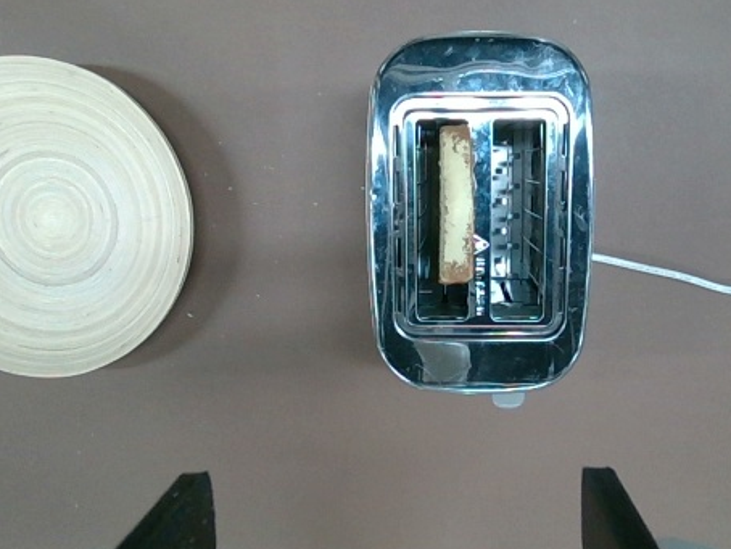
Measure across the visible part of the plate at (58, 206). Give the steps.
Actual size: about 29.6 cm
Opposite edges: (57, 61), (57, 375)
Size in the image = 375 - 61 = 314 px
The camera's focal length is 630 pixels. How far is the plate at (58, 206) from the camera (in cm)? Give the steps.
Depth = focal length * actual size / size in the image = 630 * 29.6 / 314 = 59.4 cm
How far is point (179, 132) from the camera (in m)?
0.60
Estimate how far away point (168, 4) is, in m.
0.59
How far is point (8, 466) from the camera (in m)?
0.66
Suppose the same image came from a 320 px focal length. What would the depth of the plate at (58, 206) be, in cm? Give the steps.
Depth = focal length * actual size / size in the image = 320 * 29.6 / 314 = 30.2 cm
